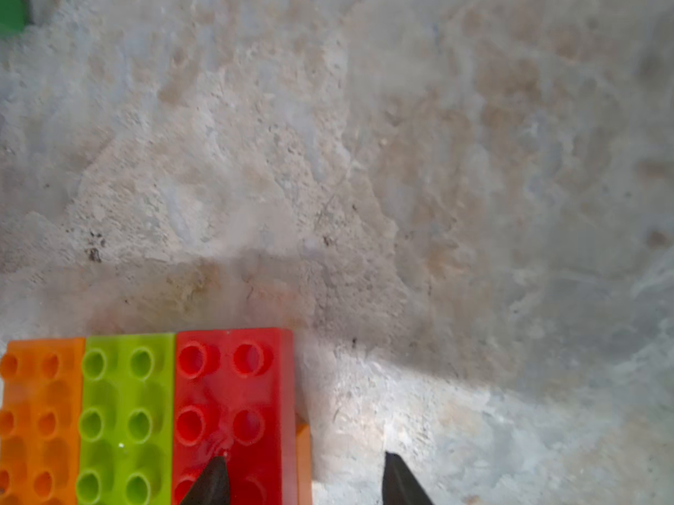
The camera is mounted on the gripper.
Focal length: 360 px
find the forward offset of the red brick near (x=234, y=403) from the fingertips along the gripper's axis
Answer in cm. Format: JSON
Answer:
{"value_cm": 1.2}
